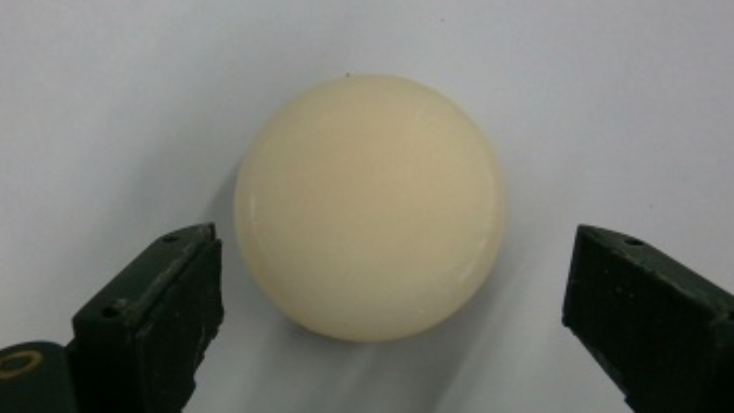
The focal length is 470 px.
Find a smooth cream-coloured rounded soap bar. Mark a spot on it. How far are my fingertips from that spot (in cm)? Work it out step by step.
Where the fingertips would meet: at (393, 252), depth ≈ 11.4 cm
Smooth cream-coloured rounded soap bar: at (371, 188), depth ≈ 11.1 cm
Forward = object depth - fingertip depth = 11.1 - 11.4 = -0.3 cm
Right of the fingertips ≈ -0.5 cm
Down from the fingertips ≈ -1.5 cm
Total distance = √(forward² + right² + down²) = √((-0.3)² + (-0.5)² + (-1.5)²) = 1.6 cm
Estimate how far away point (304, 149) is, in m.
0.11
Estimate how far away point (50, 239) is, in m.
0.14
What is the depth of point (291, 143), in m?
0.11
